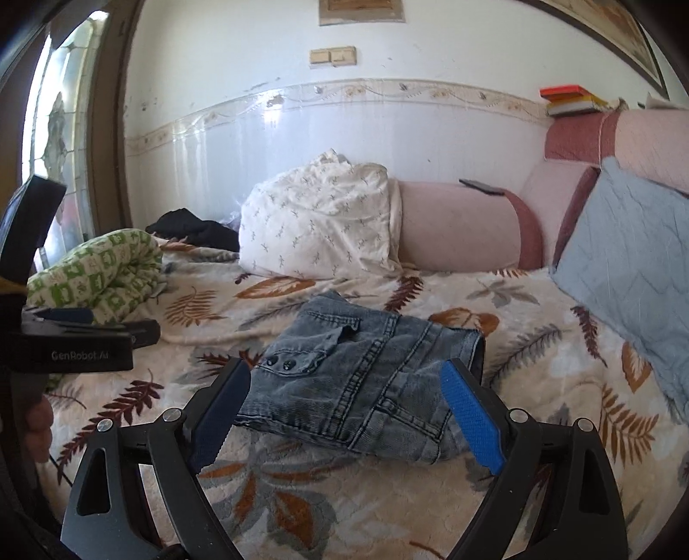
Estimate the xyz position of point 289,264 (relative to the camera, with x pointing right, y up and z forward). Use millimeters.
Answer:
(-115, 49, 567)

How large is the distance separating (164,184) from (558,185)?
157.9cm

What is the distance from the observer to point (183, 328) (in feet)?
1.291

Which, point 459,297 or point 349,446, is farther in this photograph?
point 459,297

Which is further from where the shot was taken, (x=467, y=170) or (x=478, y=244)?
(x=467, y=170)

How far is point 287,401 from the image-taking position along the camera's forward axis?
195mm

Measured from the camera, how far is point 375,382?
23.3 centimetres

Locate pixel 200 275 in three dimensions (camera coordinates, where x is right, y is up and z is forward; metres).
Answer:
(-0.357, 0.030, 0.599)

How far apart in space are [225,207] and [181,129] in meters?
0.456

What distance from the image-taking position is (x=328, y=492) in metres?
0.169

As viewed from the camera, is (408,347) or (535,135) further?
(535,135)

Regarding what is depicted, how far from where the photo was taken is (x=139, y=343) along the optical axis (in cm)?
12.9

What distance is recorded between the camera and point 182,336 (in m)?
0.371

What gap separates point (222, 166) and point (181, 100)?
0.438 m

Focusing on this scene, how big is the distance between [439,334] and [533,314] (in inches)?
10.31

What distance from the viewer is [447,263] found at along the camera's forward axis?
24.46 inches

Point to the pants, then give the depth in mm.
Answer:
(366, 379), 233 mm

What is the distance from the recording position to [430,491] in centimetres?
16.2
